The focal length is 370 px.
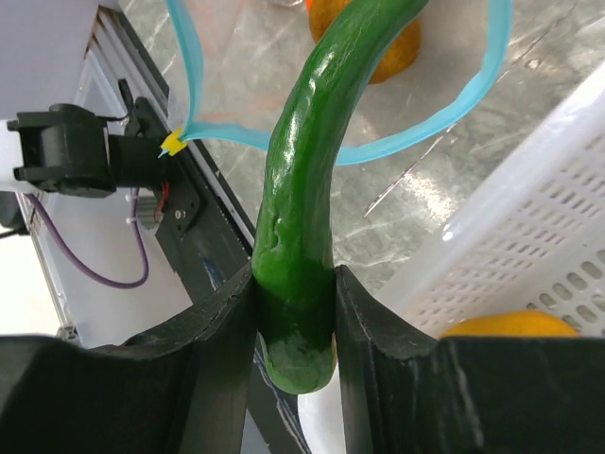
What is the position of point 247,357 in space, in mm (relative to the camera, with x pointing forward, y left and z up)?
(119, 20, -42)

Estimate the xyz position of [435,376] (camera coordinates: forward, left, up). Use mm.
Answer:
(39, -13, -16)

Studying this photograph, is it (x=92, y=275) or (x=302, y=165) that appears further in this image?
(x=92, y=275)

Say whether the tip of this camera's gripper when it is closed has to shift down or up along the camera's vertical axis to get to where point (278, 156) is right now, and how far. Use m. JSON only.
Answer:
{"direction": "up", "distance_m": 0.039}

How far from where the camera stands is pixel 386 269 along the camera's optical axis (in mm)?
289

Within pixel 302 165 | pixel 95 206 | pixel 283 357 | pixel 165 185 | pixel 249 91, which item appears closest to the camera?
pixel 302 165

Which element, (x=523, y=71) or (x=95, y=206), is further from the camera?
(x=95, y=206)

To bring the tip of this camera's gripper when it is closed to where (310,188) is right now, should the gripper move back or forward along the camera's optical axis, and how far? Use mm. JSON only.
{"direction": "back", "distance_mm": 38}

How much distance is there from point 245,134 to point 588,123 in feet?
0.499

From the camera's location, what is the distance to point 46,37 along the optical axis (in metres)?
0.558

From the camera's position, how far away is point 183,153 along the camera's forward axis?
444mm

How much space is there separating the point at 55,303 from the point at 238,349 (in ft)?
2.936

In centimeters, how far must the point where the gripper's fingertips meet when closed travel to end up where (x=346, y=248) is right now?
16.6

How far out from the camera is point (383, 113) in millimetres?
282

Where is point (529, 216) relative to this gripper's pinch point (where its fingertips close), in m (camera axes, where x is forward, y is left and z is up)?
(0.005, -0.097, 0.022)

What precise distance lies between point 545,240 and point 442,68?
135mm

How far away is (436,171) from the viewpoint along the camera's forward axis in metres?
0.259

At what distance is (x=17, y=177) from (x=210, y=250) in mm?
195

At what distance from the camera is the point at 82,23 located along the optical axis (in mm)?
571

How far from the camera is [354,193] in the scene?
30.3 cm

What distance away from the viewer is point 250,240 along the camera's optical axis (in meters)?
0.388

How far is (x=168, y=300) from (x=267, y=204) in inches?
16.93

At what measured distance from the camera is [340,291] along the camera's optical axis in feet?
0.373

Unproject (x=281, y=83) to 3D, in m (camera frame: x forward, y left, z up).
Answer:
(0.345, 0.027, 0.132)

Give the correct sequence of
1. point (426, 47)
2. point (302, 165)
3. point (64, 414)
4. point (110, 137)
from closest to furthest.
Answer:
point (64, 414) → point (302, 165) → point (426, 47) → point (110, 137)

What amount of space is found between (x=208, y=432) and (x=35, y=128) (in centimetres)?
38.8

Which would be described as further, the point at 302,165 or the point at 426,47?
the point at 426,47
